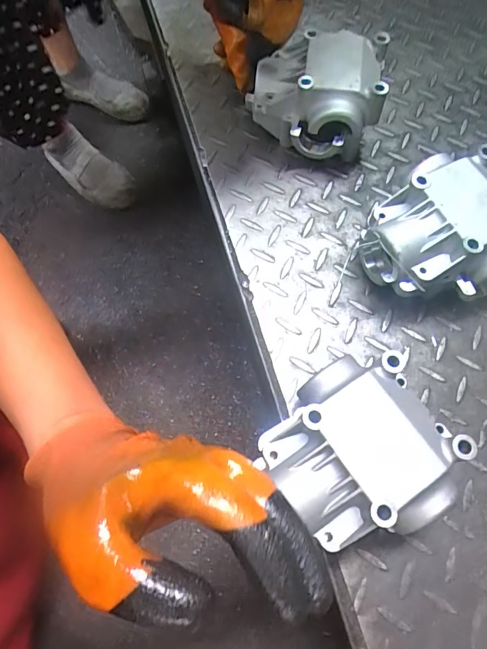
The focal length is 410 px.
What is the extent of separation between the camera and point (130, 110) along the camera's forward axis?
0.898m

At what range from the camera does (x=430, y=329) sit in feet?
1.416

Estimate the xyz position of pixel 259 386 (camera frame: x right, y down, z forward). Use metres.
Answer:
(0.026, 0.101, 0.663)

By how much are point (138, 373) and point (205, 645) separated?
38.5 cm

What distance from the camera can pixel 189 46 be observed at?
61.9 centimetres

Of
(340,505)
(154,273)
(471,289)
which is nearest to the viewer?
(340,505)

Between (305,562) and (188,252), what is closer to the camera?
(305,562)

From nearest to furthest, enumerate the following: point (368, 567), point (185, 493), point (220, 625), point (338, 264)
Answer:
1. point (185, 493)
2. point (368, 567)
3. point (338, 264)
4. point (220, 625)

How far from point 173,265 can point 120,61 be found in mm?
571

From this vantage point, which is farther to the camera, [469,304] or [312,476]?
[469,304]

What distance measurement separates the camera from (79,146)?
77.8 centimetres

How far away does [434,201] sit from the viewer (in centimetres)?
39.0

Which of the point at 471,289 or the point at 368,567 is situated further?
the point at 471,289

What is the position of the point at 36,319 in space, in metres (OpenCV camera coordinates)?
(-0.157, -0.003, 0.313)

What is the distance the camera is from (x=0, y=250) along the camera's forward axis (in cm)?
33.1

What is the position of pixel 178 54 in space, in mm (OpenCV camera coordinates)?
(-102, -426, 650)

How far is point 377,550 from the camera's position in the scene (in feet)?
1.151

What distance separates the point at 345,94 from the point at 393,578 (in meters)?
0.477

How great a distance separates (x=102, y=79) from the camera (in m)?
0.923

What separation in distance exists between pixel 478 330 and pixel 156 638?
21.74 inches

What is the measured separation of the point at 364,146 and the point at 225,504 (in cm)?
47.1

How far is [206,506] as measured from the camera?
7.71 inches

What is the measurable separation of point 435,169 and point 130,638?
0.671m
